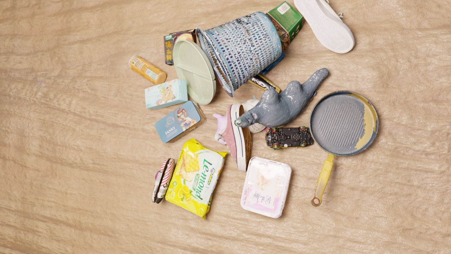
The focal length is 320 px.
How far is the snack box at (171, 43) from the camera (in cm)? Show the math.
Endpoints: (172, 32), (172, 65)
True size ≈ 11.8 cm
Size in the image = 65 - 32 = 33 px
Distance from the camera = focal length · true size / size in the image = 320 · 11.8 / 33 = 114.4 cm
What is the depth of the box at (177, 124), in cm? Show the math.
Endpoints: (159, 136), (200, 108)
True size ≈ 17.7 cm
Size in the image = √((200 - 159)² + (136 - 108)²) = 50 px
Distance from the camera = focal length · true size / size in the image = 320 · 17.7 / 50 = 113.3 cm
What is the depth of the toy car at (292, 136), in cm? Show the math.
Endpoints: (265, 139), (310, 134)
True size ≈ 14.5 cm
Size in the image = √((310 - 265)² + (139 - 134)²) = 45 px
Distance from the camera = focal length · true size / size in the image = 320 · 14.5 / 45 = 103.1 cm
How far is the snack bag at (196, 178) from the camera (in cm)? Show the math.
Endpoints: (206, 148), (185, 209)
True size ≈ 22.2 cm
Size in the image = √((206 - 185)² + (209 - 148)²) = 65 px
Distance from the camera = focal length · true size / size in the image = 320 · 22.2 / 65 = 109.3 cm
